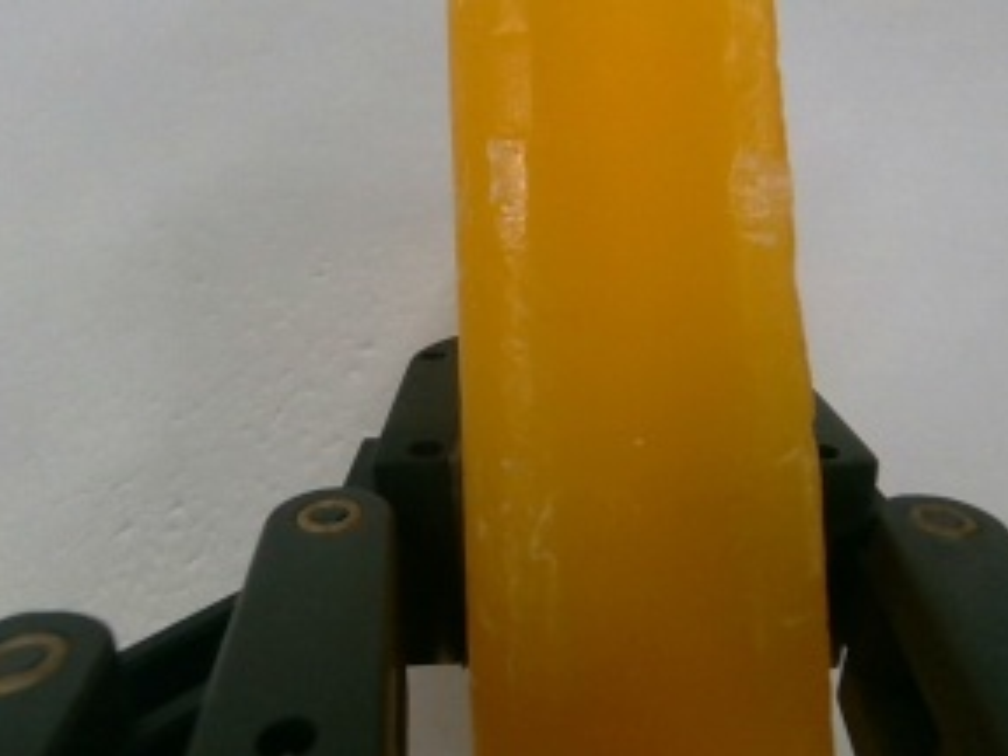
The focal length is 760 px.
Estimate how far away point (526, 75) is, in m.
0.077
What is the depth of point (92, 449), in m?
0.127
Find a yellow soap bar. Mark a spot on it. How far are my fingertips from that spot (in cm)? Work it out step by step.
Where the fingertips would meet: at (576, 387), depth ≈ 10.8 cm
Yellow soap bar: at (642, 484), depth ≈ 7.2 cm
Forward = object depth − fingertip depth = 7.2 − 10.8 = -3.6 cm
Right of the fingertips ≈ 0.5 cm
Down from the fingertips ≈ 1.1 cm
Distance = √(forward² + right² + down²) = √((-3.6)² + 0.5² + 1.1²) = 3.8 cm
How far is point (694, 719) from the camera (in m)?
0.069
